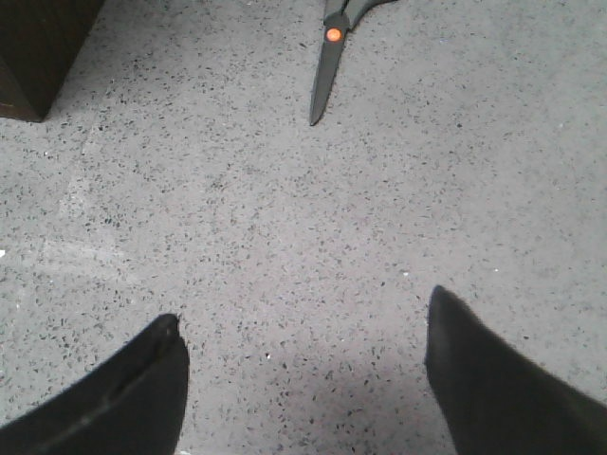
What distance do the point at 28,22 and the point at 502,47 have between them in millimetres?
322

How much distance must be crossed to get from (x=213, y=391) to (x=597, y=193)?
265 mm

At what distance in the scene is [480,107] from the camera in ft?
1.082

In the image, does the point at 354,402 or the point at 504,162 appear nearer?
the point at 354,402

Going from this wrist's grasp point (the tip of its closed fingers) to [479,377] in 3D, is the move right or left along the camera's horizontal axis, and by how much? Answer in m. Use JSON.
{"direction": "right", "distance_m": 0.030}

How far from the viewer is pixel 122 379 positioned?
0.083 meters

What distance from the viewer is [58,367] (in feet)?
0.741

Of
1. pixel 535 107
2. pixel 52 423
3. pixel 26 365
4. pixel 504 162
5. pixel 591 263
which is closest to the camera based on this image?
pixel 52 423

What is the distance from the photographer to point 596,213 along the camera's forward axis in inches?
11.67

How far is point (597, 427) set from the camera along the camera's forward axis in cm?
6.5

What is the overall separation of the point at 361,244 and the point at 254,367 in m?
0.091

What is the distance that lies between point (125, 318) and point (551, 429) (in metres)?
0.215

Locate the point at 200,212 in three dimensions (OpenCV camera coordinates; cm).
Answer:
(-5.8, -0.2, 27.1)

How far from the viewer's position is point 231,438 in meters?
0.218

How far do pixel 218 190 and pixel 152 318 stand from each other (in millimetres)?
83

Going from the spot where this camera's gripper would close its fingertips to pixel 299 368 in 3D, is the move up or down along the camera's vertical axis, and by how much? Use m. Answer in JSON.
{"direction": "down", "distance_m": 0.044}

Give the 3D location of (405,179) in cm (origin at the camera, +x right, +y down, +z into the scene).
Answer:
(6.6, -2.3, 29.6)

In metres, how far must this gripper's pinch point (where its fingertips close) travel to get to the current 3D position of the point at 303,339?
0.130

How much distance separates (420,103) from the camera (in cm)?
32.7

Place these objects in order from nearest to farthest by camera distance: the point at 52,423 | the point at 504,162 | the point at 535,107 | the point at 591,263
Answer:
the point at 52,423
the point at 591,263
the point at 504,162
the point at 535,107

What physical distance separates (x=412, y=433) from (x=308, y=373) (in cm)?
5.6

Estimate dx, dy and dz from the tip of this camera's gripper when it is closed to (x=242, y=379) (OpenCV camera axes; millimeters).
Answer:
(-32, 48, 114)

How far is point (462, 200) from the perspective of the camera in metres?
0.292

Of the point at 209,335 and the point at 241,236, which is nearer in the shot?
the point at 209,335

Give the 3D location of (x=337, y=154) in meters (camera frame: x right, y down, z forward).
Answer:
(0.023, -0.040, 0.299)

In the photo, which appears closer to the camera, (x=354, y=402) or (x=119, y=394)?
(x=119, y=394)

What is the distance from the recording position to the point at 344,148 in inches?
11.92
